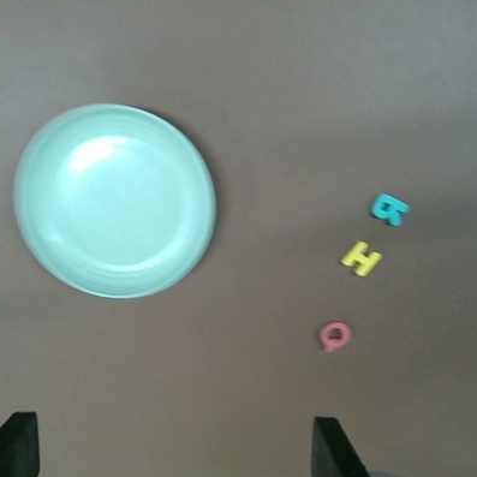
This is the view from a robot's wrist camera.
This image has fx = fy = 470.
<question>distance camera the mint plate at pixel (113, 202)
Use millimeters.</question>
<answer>493 mm.</answer>
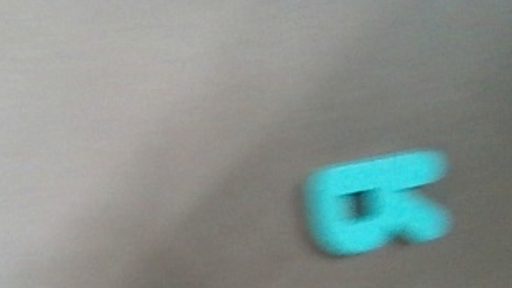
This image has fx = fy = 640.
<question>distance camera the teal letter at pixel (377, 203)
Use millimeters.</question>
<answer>175 mm.</answer>
